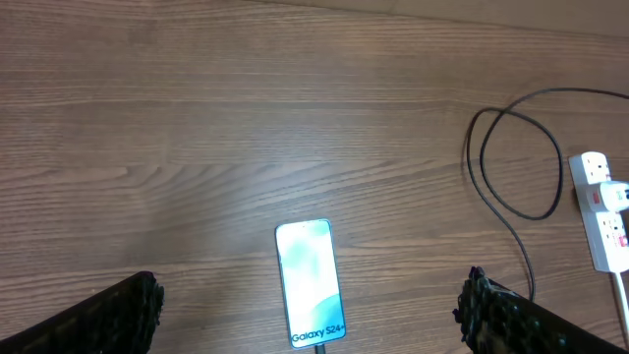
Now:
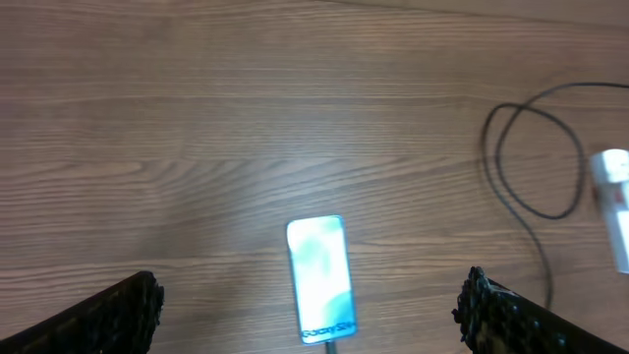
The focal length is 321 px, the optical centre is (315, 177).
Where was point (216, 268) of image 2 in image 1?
[204, 274]
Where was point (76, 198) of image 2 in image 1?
[58, 204]
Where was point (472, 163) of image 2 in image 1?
[456, 166]
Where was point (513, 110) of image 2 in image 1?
[495, 114]
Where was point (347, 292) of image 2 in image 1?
[336, 295]
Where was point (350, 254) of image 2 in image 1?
[338, 257]
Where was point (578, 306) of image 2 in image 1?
[559, 304]
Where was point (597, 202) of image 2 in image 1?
[576, 202]
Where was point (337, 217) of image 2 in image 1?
[325, 221]
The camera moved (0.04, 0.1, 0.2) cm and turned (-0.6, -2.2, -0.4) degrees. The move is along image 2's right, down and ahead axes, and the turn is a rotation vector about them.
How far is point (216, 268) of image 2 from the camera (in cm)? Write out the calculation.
Same point in image 1: (204, 274)
Lens distortion: small
With the camera's turn undone = (204, 274) rotated by (0.6, 2.2, 0.4) degrees = (217, 268)
Disparity in x = 217 - 216 = 1 px, too small to triangulate
Estimated depth ≈ 40.4 cm
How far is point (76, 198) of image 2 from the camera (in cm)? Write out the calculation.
Same point in image 1: (58, 204)
Lens distortion: small
With the camera's turn undone = (58, 204) rotated by (0.6, 2.2, 0.4) degrees = (78, 198)
Disparity in x = 78 - 76 = 2 px, too small to triangulate
Estimated depth ≈ 38.5 cm
